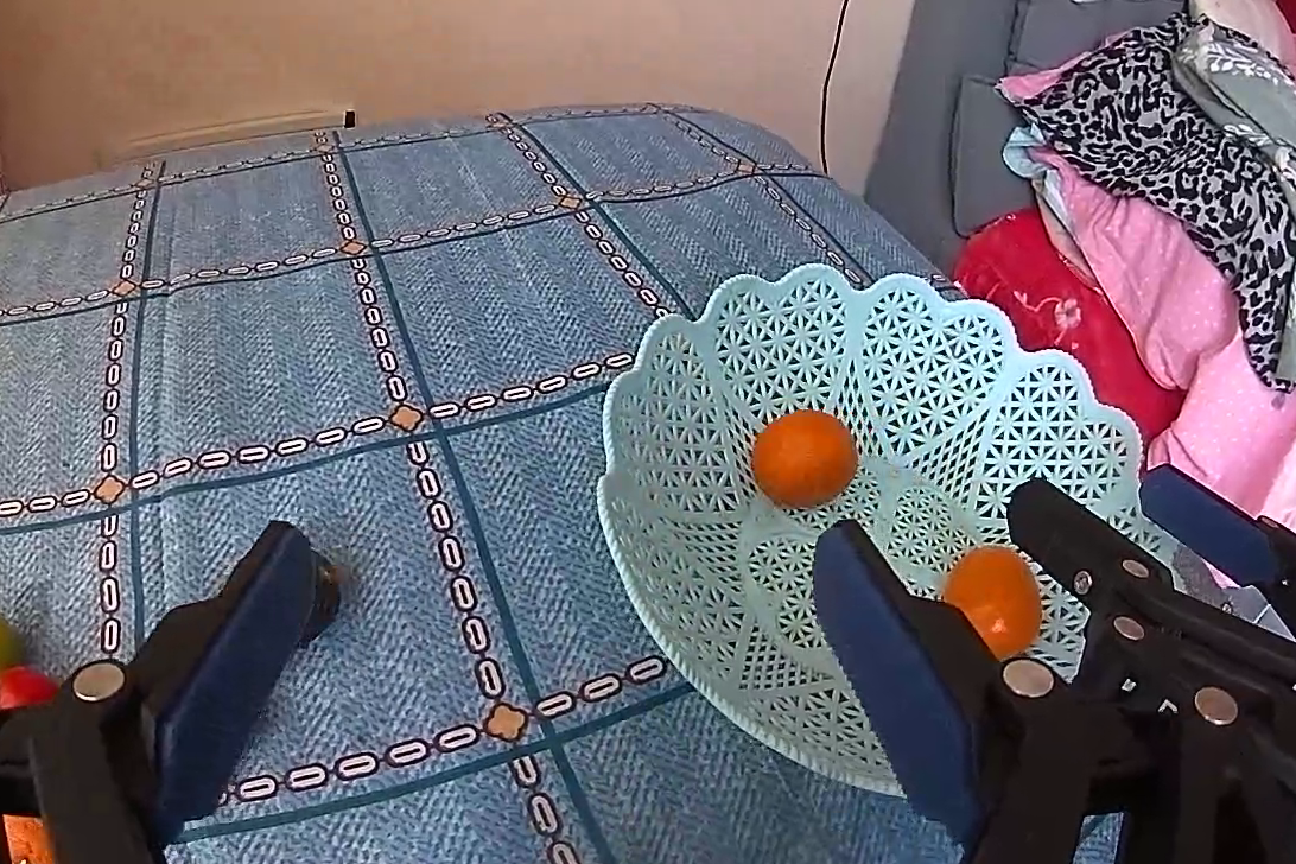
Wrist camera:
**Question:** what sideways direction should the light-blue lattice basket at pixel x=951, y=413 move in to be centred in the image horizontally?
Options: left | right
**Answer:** left

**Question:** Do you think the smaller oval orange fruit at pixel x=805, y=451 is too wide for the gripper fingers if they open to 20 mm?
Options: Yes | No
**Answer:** Yes

